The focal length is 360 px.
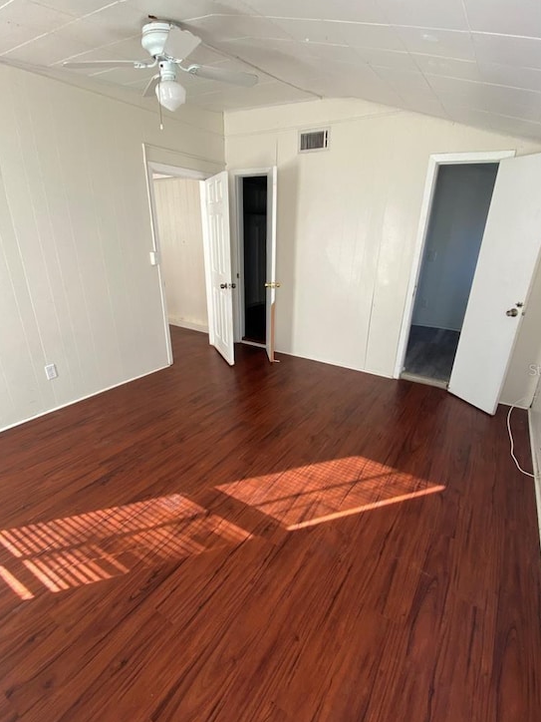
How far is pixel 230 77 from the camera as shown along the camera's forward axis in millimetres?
2147

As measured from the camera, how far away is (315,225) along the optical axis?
13.0ft

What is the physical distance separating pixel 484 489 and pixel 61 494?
2.73m

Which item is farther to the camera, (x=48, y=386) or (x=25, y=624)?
(x=48, y=386)

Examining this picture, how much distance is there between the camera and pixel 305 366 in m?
4.23

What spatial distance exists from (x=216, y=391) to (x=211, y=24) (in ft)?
8.80

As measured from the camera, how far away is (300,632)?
1481 millimetres

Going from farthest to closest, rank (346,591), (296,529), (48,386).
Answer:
1. (48,386)
2. (296,529)
3. (346,591)

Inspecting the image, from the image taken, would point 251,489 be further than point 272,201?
No

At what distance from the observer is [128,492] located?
2.26 meters

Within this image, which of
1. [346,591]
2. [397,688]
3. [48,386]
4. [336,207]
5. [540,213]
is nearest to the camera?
[397,688]

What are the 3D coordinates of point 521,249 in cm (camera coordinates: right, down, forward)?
(196, -86, 278)

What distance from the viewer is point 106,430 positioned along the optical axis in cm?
293

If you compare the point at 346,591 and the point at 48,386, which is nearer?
the point at 346,591

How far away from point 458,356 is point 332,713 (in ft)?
9.91

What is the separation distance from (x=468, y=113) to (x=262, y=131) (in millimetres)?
2254

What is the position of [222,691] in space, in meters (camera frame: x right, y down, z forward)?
(-0.18, 1.22, 1.29)

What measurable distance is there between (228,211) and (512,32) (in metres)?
2.96

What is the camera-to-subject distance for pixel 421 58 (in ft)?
5.59

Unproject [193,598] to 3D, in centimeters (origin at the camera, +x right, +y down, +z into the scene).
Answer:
(-35, 109, 162)

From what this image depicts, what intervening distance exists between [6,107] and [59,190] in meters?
0.57

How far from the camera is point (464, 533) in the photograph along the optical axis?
77.7 inches

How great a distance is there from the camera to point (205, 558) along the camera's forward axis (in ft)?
5.93
